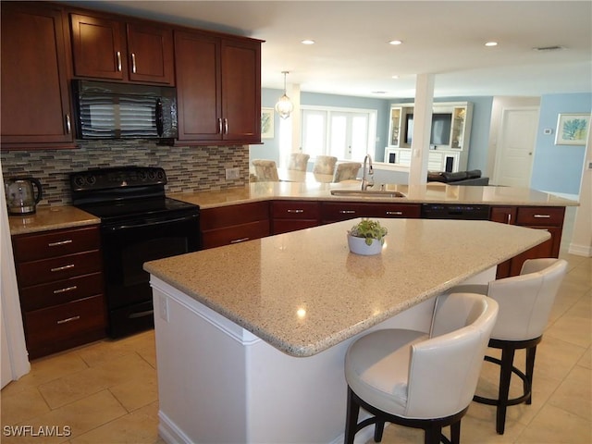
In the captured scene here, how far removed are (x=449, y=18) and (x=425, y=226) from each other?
1753 mm

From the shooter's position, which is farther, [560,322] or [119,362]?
[560,322]

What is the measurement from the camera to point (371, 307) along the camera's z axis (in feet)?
4.41

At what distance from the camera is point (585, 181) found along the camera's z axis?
4906 mm

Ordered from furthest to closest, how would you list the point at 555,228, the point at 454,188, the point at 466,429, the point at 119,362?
the point at 454,188, the point at 555,228, the point at 119,362, the point at 466,429

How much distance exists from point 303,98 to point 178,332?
358 inches

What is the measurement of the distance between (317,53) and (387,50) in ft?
2.50

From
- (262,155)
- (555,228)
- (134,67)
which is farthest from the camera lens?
(262,155)

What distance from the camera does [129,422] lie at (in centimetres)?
205

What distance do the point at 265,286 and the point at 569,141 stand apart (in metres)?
9.95

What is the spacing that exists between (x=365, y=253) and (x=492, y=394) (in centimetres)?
117

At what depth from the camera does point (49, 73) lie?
2.69 meters

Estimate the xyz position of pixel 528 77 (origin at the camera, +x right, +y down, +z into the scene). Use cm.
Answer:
(358, -223, 647)

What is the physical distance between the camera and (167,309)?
1714 mm

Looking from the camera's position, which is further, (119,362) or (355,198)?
(355,198)

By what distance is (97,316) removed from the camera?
276cm

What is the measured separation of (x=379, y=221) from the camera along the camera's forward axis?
2.63 m

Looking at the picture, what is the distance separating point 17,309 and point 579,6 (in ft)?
13.2

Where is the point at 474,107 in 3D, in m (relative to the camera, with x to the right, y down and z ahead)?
(4.42, -2.84, 10.43)

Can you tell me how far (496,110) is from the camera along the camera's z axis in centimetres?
1048

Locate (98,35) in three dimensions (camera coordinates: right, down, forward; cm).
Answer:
(-134, -127, 286)

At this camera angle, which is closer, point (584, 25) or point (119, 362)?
point (119, 362)

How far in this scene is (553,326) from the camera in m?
3.13
